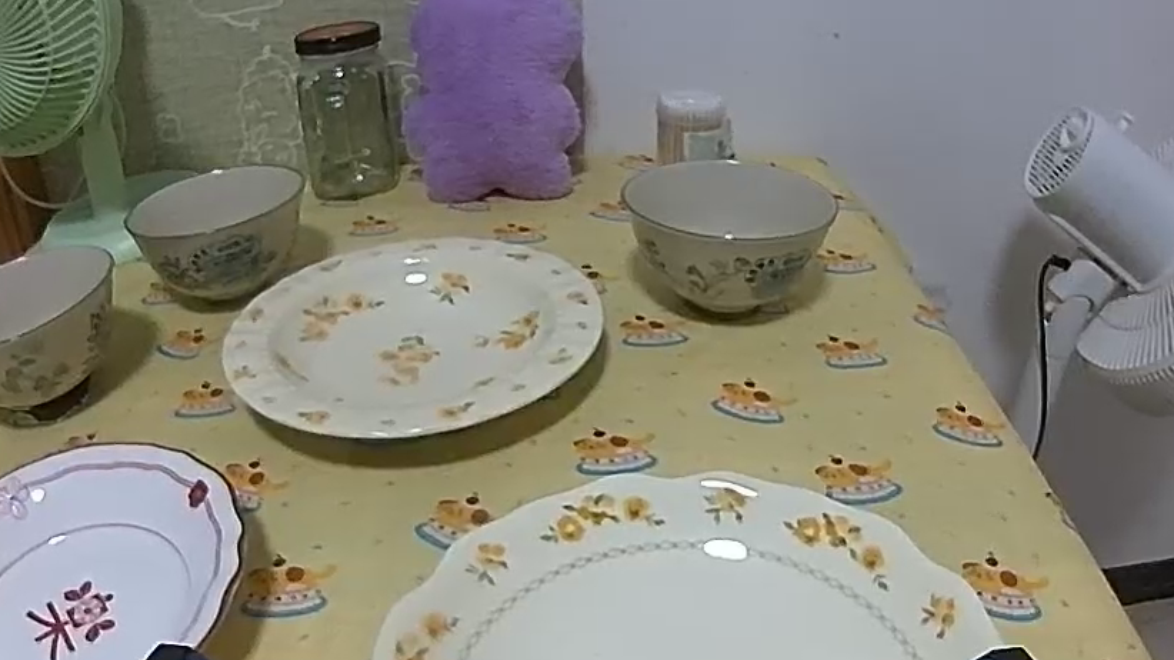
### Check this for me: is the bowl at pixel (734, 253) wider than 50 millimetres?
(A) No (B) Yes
B

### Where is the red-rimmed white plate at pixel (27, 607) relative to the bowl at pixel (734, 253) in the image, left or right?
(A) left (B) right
A

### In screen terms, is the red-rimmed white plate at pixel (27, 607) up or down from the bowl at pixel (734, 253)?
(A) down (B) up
A

